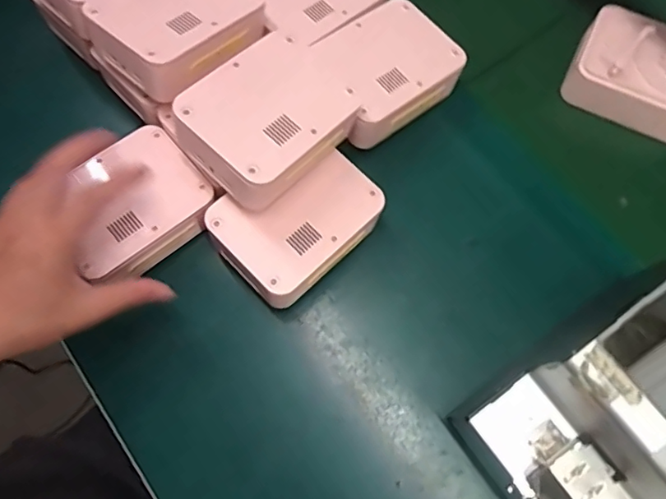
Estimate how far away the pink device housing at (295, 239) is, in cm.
46.5
